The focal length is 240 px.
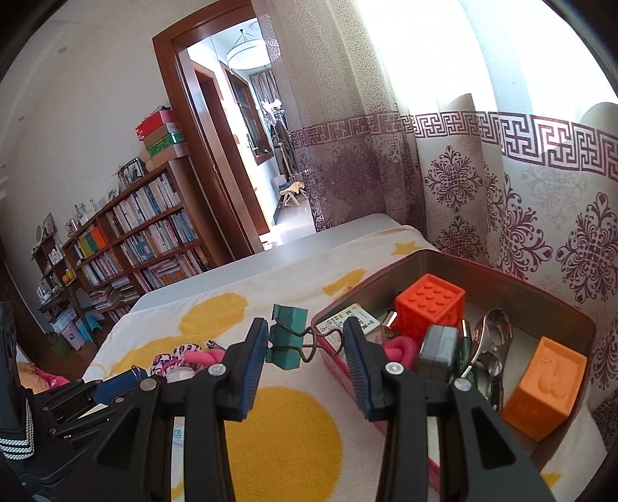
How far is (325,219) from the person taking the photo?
62.8cm

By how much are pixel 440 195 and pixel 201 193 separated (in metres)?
1.355

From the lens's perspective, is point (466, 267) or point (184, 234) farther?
point (184, 234)

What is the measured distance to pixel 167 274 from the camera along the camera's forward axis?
59.06 inches

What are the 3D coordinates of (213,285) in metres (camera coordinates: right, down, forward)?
(-0.212, 0.052, 0.529)

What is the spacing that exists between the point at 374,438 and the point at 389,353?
0.269ft

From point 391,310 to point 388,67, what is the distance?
1.656ft

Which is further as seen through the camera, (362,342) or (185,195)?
(185,195)

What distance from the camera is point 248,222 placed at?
1.669m

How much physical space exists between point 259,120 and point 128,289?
10.638ft

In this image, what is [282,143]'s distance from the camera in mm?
3472

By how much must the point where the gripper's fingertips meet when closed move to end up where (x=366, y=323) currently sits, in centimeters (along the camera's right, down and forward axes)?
(5.8, 2.0, 8.6)

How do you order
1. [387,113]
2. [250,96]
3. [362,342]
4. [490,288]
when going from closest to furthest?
[362,342], [490,288], [387,113], [250,96]

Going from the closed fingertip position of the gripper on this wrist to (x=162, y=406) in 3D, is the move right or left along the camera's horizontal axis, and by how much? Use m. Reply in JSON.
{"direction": "left", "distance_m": 0.050}

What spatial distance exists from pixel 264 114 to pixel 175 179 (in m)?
2.845

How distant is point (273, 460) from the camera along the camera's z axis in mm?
156

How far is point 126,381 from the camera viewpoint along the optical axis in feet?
0.449

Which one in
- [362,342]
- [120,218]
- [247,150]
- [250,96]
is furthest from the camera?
[250,96]

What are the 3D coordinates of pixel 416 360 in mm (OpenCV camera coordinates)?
(84, 72, 153)

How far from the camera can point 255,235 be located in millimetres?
1736

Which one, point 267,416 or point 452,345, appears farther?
point 267,416

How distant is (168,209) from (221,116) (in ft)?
4.698

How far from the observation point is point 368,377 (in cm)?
7.4

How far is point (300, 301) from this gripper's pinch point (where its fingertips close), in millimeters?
231

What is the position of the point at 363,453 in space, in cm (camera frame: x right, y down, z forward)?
(4.8, 15.5, 14.3)

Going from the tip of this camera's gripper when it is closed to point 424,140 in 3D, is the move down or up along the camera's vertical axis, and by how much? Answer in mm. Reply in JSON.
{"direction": "up", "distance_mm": 282}

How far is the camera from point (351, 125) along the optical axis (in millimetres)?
463
